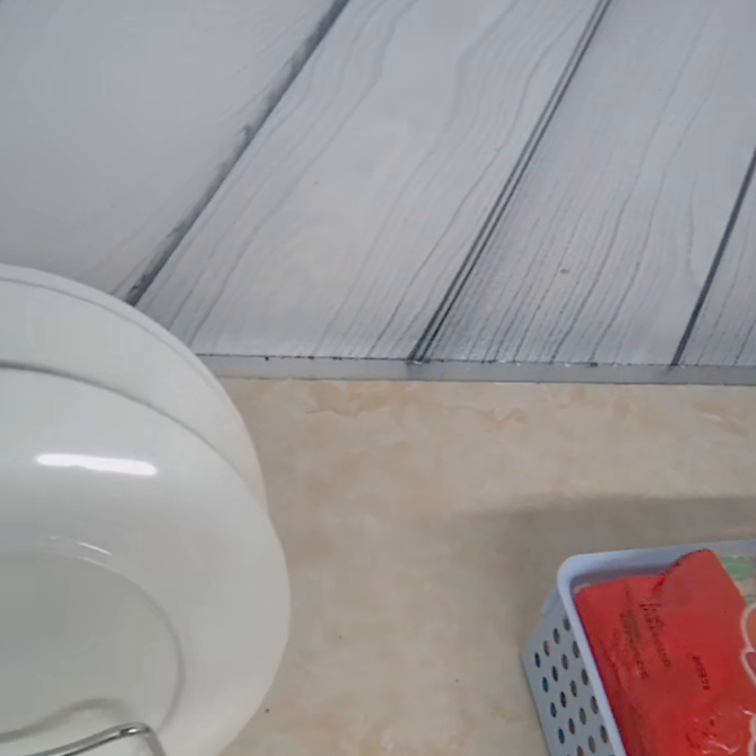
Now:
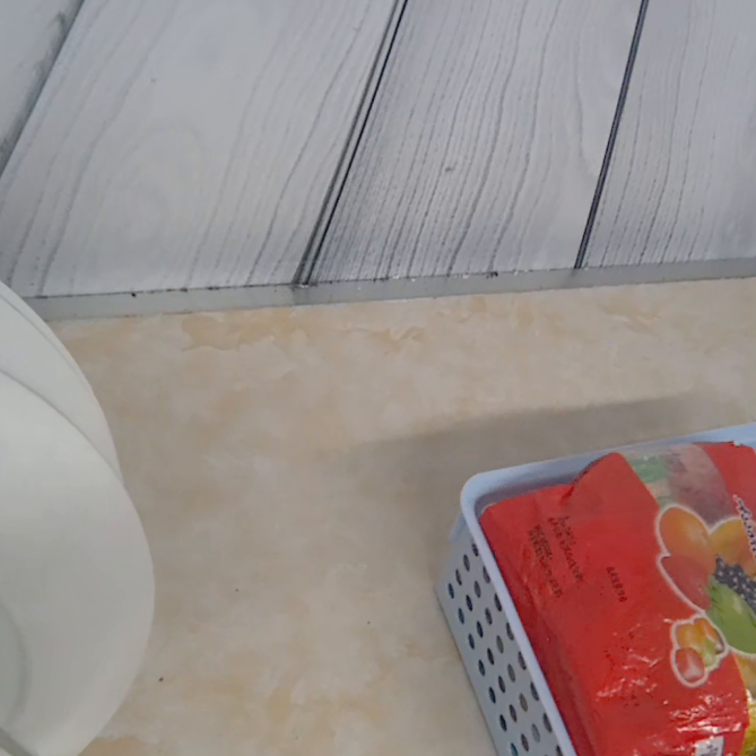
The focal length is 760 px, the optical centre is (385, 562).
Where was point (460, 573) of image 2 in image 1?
[548, 645]
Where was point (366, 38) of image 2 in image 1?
[503, 156]
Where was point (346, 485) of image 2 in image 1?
[444, 550]
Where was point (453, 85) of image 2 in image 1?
[576, 198]
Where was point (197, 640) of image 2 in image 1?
[300, 678]
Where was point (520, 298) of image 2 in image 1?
[617, 390]
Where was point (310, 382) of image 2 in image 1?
[417, 451]
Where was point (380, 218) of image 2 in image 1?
[494, 308]
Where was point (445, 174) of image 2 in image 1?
[559, 274]
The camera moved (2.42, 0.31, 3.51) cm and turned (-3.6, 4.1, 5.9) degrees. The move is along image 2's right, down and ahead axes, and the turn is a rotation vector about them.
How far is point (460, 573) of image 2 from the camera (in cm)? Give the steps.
Match in image 1: (548, 645)
Lens distortion: small
With the camera's turn undone = (548, 645) rotated by (3.6, -4.1, -5.9) degrees = (496, 582)
Parallax in x = 496 - 460 = 36 px
Pixels from centre = 496 - 385 = 111 px
Depth = (focal length * move right - pixels from centre * move ahead) / parallax = (760 * 2.42 - 111 * 3.51) / 36 = (1839.2 - 389.61) / 36 = 1449.59 / 36 = 40.3 cm
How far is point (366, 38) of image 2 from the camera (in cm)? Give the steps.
Match in image 1: (503, 156)
Lens distortion: small, but non-square pixels can throw off triangulation
Depth by eye ~ 40.9 cm
